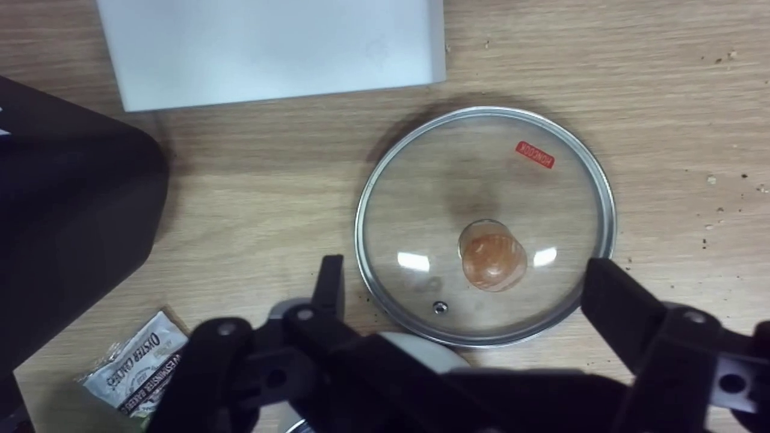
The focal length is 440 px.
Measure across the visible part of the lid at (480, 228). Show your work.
True span ≈ 17.1 cm
Opposite edges: (414, 331), (551, 122)
Span in the image = √((551 − 414)² + (331 − 122)²) = 250 px
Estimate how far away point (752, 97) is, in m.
0.27
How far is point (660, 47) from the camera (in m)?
0.27
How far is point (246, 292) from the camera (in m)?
0.33
